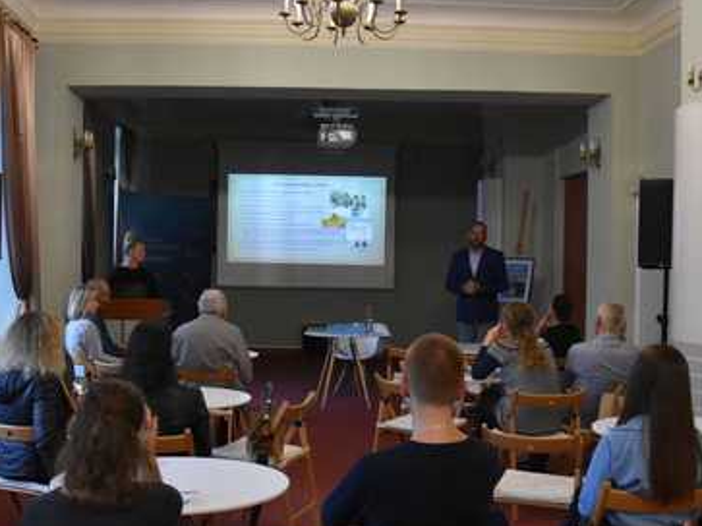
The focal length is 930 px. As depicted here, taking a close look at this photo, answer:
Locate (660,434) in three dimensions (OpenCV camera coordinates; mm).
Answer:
(956, 531, 2912)

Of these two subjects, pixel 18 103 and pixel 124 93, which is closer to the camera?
pixel 18 103

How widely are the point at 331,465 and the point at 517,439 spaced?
8.79ft

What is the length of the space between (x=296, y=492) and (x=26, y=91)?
392 centimetres

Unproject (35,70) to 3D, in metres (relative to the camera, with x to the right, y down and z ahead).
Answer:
(-2.70, -1.65, 7.84)

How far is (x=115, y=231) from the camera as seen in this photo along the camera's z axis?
11.3 m

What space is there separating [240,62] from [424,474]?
6.24 metres

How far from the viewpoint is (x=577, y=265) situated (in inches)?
404

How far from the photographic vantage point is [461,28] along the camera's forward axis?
8018 mm

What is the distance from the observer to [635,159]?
327 inches

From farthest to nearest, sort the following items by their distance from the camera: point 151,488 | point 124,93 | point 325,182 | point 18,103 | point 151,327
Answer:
point 325,182 > point 124,93 > point 18,103 > point 151,327 > point 151,488

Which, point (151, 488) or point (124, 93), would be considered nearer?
point (151, 488)

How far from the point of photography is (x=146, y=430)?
2.41 metres

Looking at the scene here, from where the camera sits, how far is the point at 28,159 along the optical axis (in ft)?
23.5

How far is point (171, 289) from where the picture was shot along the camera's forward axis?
11.0 meters

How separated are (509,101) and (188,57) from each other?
9.70ft

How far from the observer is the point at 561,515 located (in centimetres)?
506

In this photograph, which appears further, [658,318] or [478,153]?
[478,153]

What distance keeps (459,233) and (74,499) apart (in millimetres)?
12065

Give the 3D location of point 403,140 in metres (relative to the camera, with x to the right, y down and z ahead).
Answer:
(0.75, -1.79, 13.59)

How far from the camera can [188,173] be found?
13.9m

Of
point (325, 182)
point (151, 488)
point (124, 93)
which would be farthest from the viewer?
point (325, 182)

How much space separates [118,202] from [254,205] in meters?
2.06
